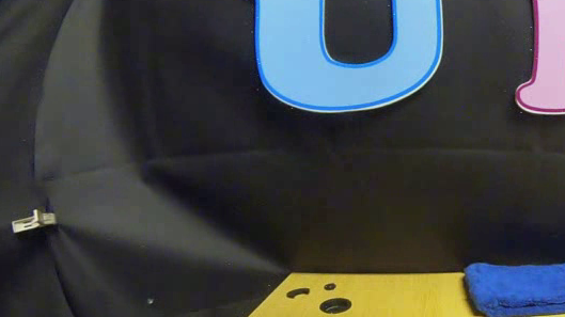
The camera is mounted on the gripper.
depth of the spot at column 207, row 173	61.9 centimetres.
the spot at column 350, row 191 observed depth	54.9 centimetres.
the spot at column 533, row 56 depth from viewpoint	38.7 centimetres.
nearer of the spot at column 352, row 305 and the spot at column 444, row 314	The spot at column 444, row 314.
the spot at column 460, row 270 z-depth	52.4 centimetres.
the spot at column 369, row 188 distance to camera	53.5 centimetres.
